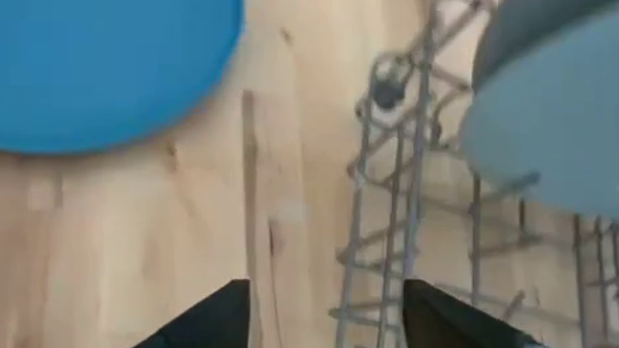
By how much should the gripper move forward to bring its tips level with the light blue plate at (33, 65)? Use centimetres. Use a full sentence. The fingertips would come level with the light blue plate at (33, 65) after a forward move of 20.5 centimetres.
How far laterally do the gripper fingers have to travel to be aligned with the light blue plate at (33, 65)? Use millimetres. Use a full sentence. Centering the tool tip on the light blue plate at (33, 65) calls for a sideways translation of 180 millimetres to the left.
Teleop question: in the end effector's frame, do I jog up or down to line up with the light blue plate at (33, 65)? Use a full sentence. In the gripper's own frame, the vertical direction toward the light blue plate at (33, 65) is up.
